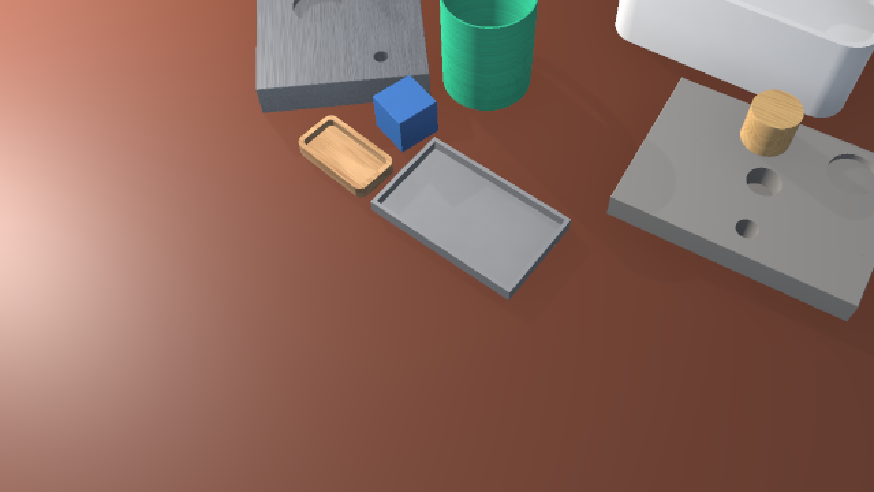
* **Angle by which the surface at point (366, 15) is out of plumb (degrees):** 90°
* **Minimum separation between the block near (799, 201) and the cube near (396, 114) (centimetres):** 15.9 cm
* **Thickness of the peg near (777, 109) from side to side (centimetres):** 3.9 cm
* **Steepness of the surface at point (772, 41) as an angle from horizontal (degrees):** 90°
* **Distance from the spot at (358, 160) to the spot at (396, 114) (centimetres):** 5.1 cm
